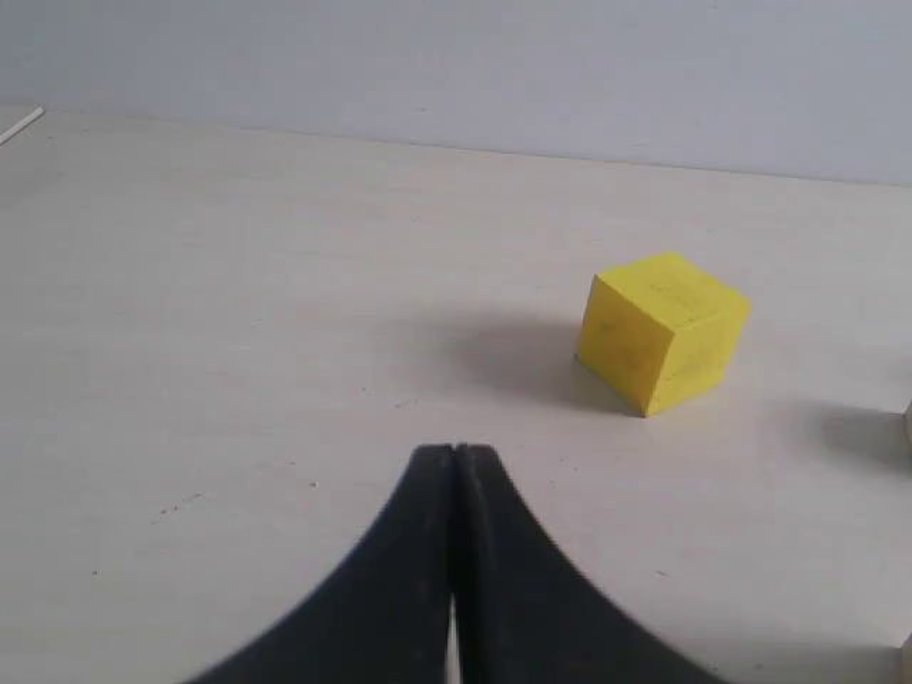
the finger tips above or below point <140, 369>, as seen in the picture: Below.
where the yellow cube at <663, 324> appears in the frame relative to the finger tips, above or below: Above.
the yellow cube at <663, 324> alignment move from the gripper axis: Right 10.4 centimeters and down 5.9 centimeters.
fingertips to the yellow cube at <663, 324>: 25.7 centimeters.
